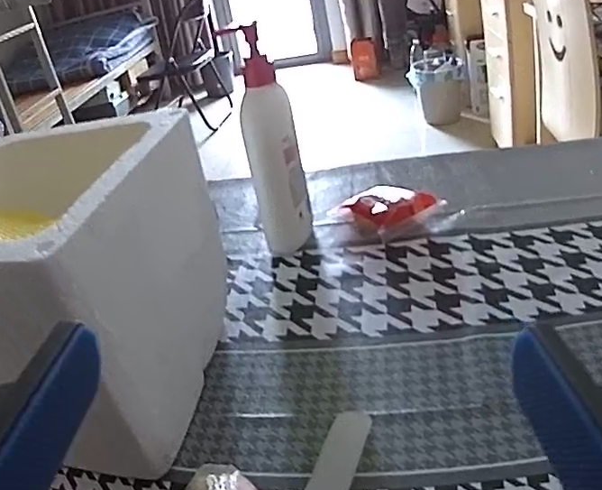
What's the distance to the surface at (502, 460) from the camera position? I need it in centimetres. 27.1 cm.
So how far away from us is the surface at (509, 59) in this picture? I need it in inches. Somewhere near 67.9 in.
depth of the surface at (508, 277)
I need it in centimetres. Roughly 39.9 cm.
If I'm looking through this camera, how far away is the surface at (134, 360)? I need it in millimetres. Maybe 272 mm.
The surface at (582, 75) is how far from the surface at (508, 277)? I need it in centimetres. Best guess: 82.5 cm.
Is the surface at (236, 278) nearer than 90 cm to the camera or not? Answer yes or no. Yes.
